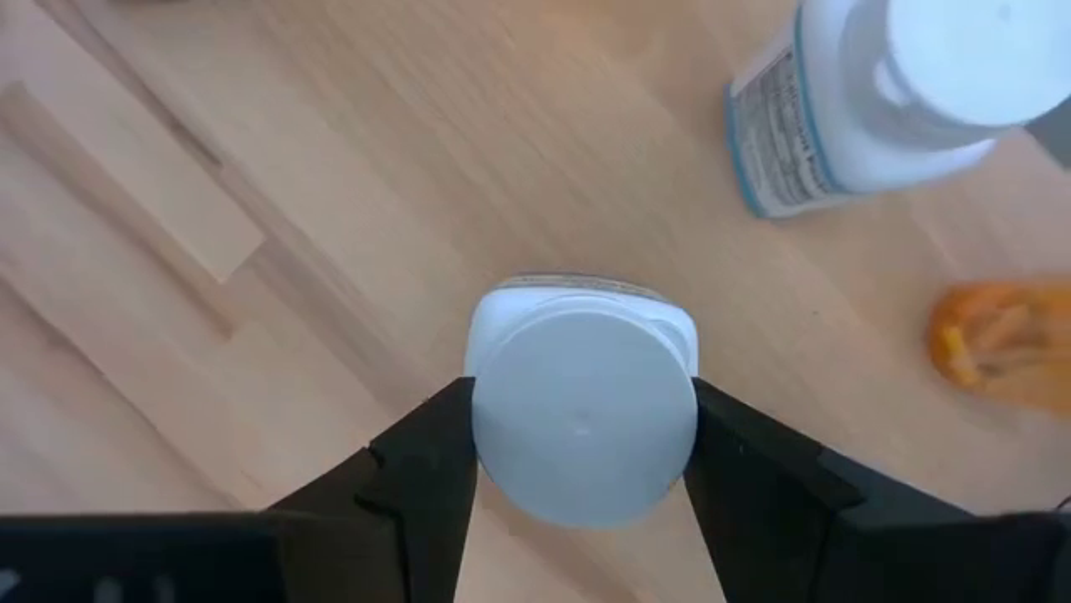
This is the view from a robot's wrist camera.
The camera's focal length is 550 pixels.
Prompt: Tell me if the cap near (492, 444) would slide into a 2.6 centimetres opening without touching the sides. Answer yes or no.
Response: no

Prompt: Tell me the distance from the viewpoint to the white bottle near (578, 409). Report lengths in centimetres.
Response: 9.3 centimetres

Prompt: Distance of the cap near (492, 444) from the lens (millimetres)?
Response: 94 millimetres

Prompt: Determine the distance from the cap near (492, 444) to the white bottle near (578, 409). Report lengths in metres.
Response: 0.016 metres

